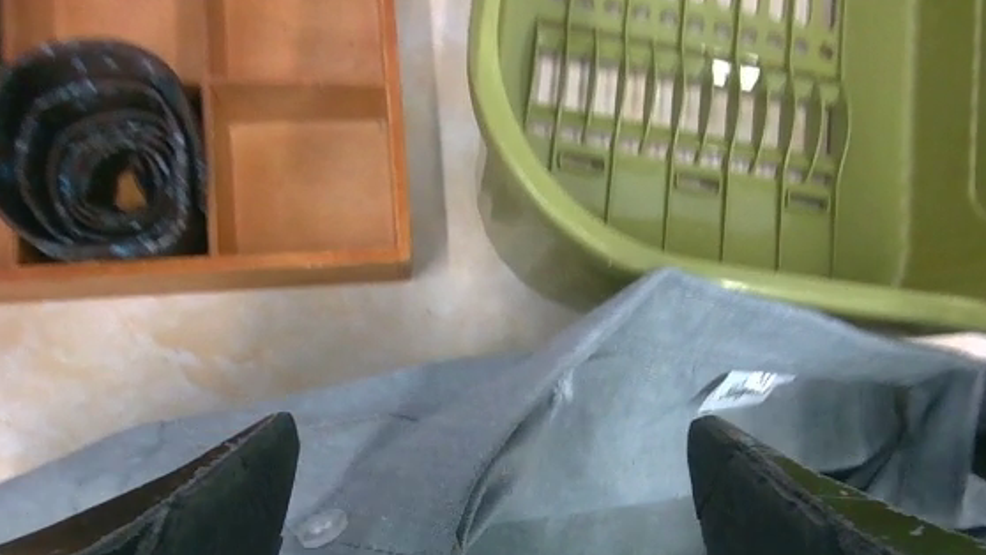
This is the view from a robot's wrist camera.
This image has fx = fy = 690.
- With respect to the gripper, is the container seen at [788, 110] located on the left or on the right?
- Right
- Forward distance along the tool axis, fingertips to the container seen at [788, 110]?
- About 268 mm
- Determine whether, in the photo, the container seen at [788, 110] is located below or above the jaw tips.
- Above
